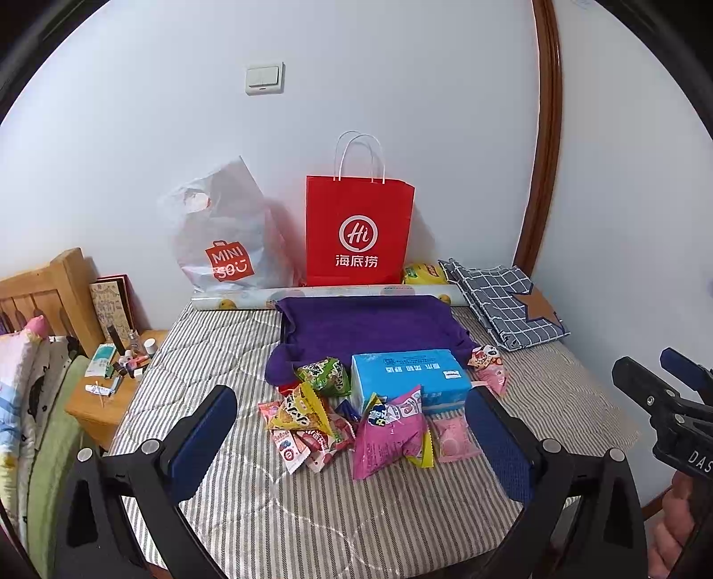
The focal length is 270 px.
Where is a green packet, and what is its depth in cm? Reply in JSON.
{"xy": [325, 377], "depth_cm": 34.3}
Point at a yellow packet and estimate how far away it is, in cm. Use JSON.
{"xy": [303, 408], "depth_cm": 27.3}
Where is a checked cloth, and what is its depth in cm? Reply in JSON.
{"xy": [503, 303], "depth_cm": 61.1}
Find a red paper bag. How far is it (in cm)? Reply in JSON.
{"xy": [358, 232], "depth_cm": 58.4}
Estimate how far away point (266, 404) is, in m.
0.345
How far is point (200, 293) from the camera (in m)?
0.543
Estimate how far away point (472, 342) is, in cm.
45.6
